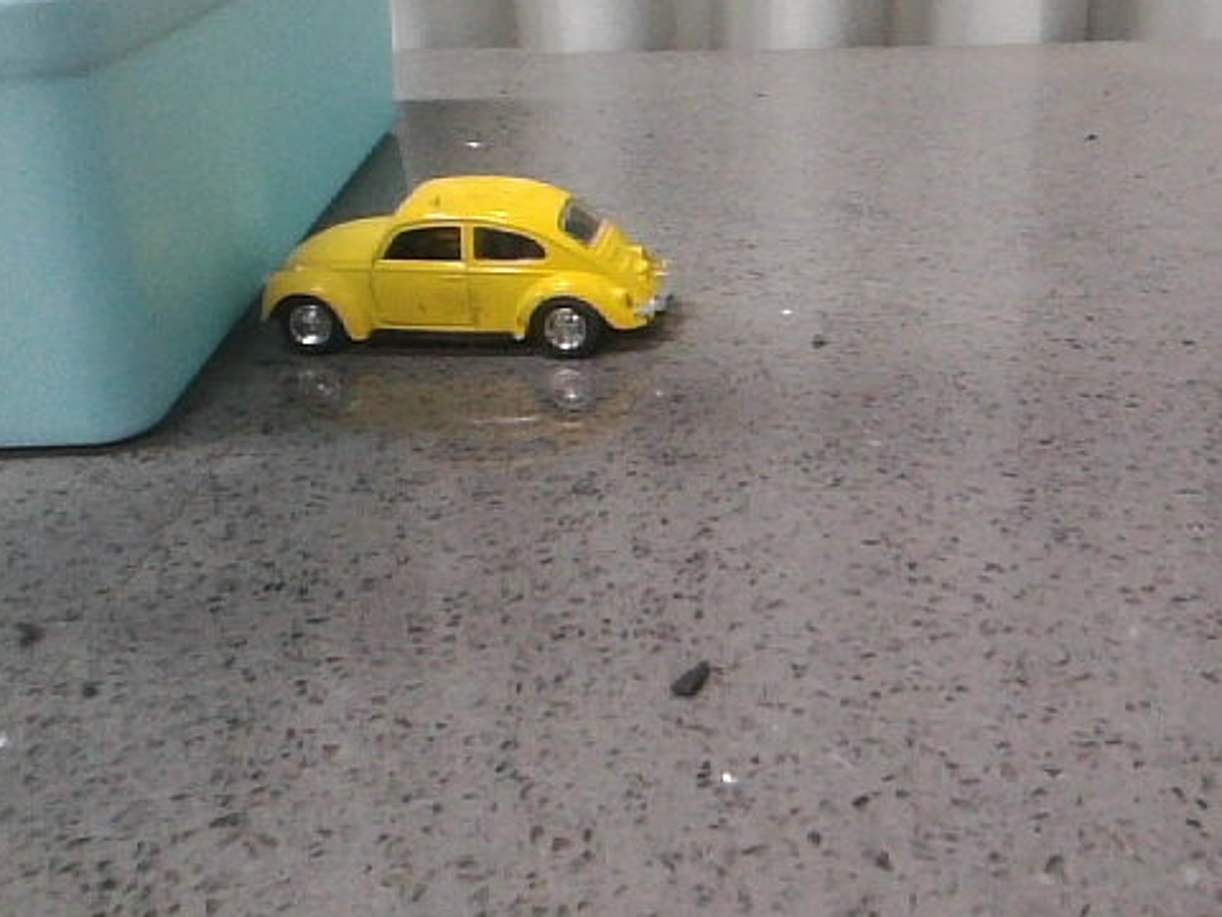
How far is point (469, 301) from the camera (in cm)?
32.7
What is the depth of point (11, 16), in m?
0.24
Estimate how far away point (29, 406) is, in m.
0.28
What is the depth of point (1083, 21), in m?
0.80
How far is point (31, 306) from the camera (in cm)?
26.8
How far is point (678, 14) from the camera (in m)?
0.77
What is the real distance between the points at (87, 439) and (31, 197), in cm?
5.7
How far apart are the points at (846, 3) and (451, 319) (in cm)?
46.5
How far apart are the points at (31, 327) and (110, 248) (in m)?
0.02
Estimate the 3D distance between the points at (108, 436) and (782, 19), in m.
0.51
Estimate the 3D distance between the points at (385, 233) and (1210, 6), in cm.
57.2
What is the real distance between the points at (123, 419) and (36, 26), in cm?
8.9
